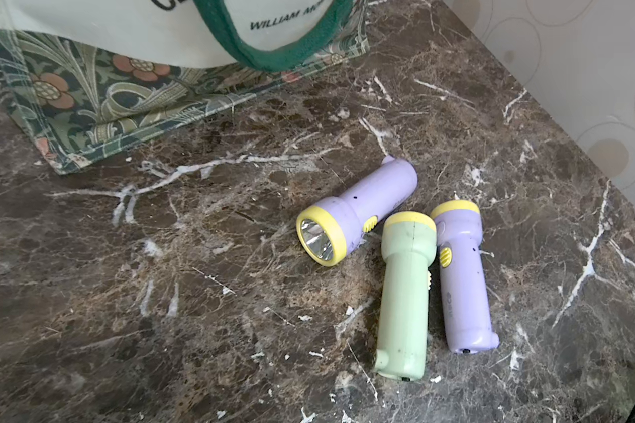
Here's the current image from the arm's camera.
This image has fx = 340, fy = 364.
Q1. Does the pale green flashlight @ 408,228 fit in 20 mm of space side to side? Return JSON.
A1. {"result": false}

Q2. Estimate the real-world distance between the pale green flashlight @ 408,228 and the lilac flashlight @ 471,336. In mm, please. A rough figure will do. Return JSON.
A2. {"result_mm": 92}

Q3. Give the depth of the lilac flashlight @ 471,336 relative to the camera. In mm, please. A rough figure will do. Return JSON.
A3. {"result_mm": 259}

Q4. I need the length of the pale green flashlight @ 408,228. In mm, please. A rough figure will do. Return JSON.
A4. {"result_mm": 120}

